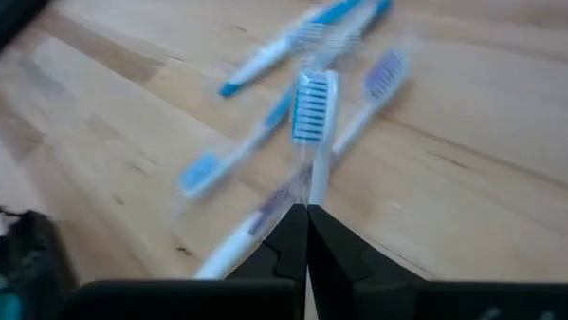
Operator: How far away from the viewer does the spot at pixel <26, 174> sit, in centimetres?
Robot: 28.6
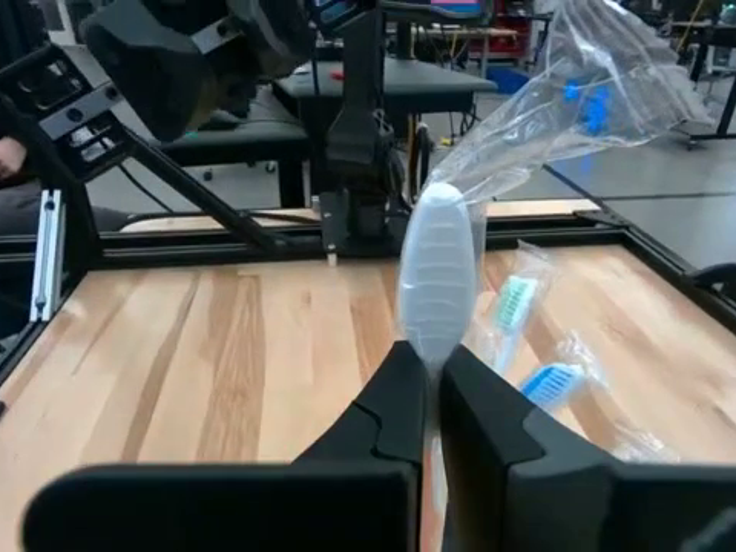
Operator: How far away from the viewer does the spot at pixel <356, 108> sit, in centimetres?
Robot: 58.6
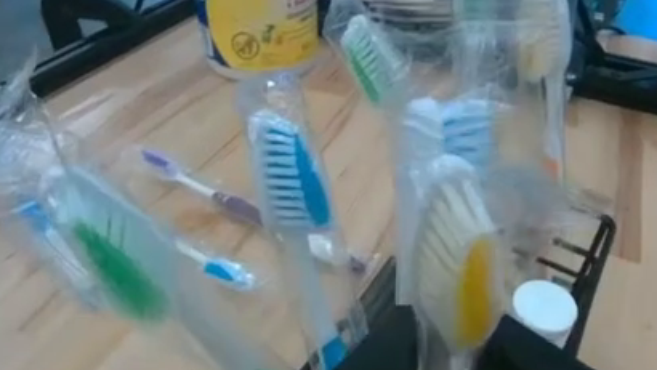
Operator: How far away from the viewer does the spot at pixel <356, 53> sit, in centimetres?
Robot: 18.4
